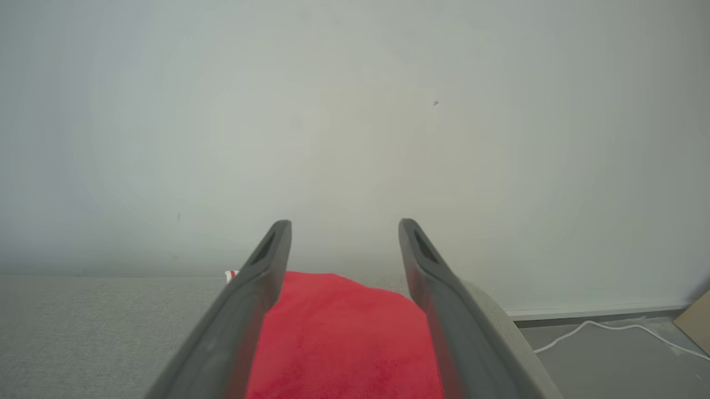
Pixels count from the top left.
Measured from the camera, the point at <80, 384> is 187mm away.
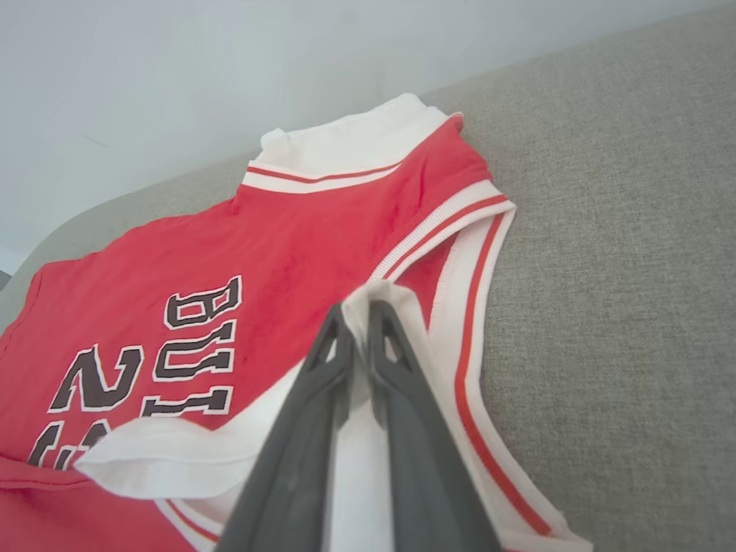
Measured from the camera, the point at <728, 256> is 124mm away.
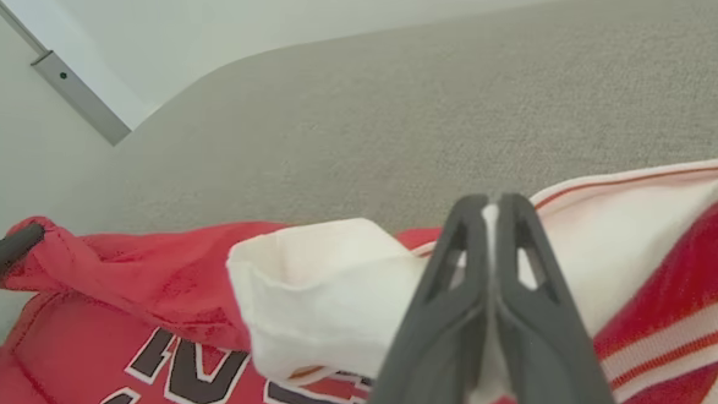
Measured from the camera, the point at <423, 152> is 302mm away.
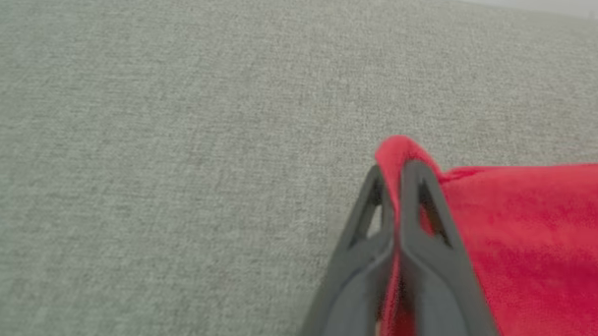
Measured from the camera, the point at <152, 179> is 159mm away.
